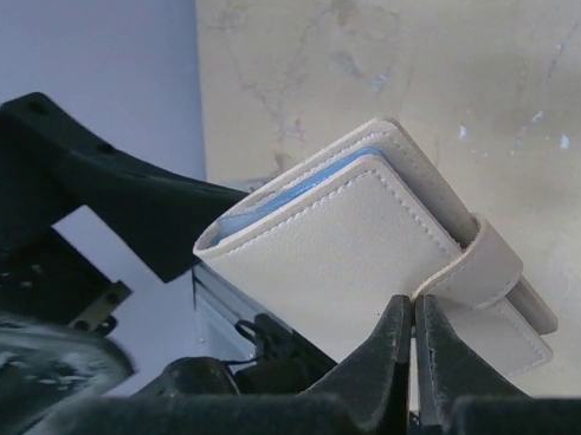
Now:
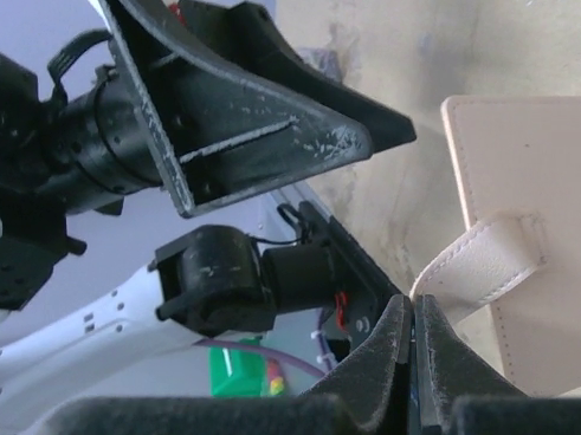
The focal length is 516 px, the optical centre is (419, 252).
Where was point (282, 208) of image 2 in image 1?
[239, 324]
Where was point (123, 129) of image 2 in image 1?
hidden
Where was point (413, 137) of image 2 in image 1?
hidden
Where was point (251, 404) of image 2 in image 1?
on the gripper
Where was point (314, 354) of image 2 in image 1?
out of view
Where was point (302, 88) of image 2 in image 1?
hidden
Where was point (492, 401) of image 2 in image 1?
on the gripper
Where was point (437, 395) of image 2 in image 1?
on the gripper
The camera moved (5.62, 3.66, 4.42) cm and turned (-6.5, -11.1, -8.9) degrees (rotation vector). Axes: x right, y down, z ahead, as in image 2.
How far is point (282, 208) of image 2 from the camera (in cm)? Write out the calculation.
In image 1: (239, 324)
Lens distortion: small
With the camera's turn undone = (239, 324) rotated by (6.5, 11.1, 8.9) degrees = (342, 243)
Parallax in x = 342 - 282 = 60 px
Pixels from centre = 342 - 419 = -77 px
Depth = (focal length · move right - pixels from centre · move ahead) / parallax = (516 · 5.62 - (-77) · 4.42) / 60 = (2899.92 - (-340.34)) / 60 = 3240.26 / 60 = 54.0 cm
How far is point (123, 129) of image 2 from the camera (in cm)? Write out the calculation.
In image 1: hidden, so can't triangulate
Estimated depth ≈ 24.4 cm
